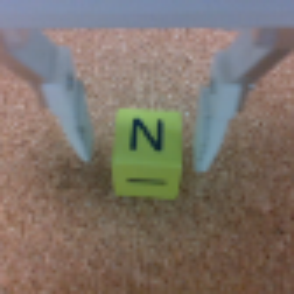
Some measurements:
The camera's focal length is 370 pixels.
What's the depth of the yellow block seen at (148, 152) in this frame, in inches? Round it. 7 in
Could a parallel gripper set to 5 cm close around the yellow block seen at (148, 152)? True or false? True
